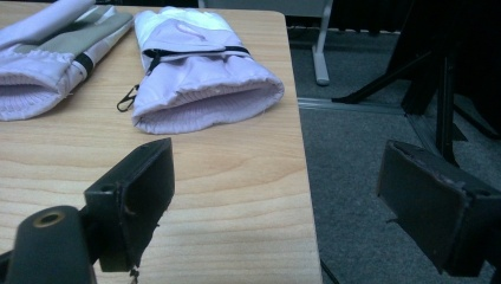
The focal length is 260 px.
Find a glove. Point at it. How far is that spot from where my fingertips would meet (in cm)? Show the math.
Where the fingertips would meet: at (270, 156), depth ≈ 11.2 cm
Glove: at (206, 85), depth ≈ 18.1 cm
Forward = object depth - fingertip depth = 18.1 - 11.2 = 6.9 cm
Right of the fingertips ≈ -4.0 cm
Down from the fingertips ≈ -4.6 cm
Distance = sqrt(forward^2 + right^2 + down^2) = sqrt(6.9^2 + (-4.0)^2 + (-4.6)^2) = 9.2 cm
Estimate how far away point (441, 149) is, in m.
0.997
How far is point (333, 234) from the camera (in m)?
0.798
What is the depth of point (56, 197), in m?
0.154
